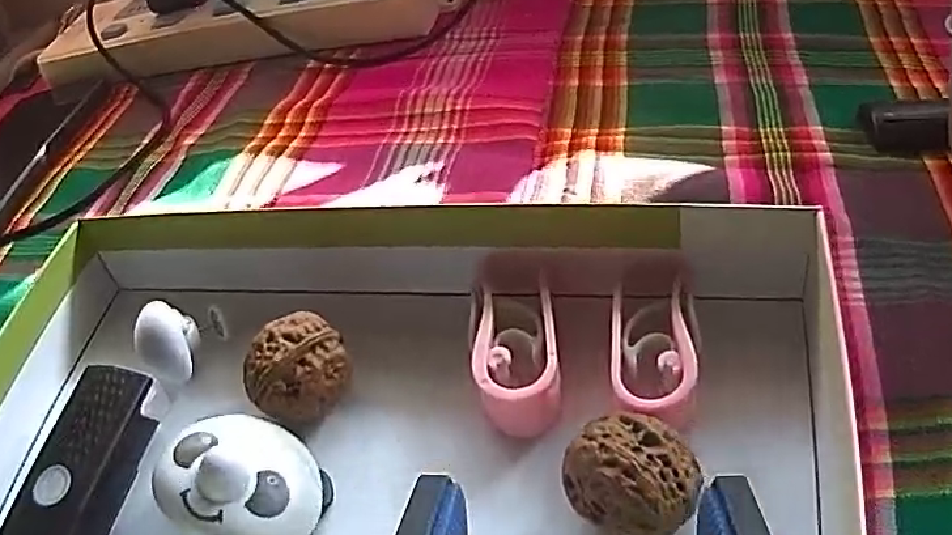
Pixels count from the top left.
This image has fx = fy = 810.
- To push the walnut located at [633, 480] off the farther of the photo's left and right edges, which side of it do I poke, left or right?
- Right.
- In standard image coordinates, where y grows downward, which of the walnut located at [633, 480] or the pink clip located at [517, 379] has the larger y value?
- The walnut.
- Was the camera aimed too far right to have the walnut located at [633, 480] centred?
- No.
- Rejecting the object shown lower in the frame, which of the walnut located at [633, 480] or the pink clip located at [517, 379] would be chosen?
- The pink clip.
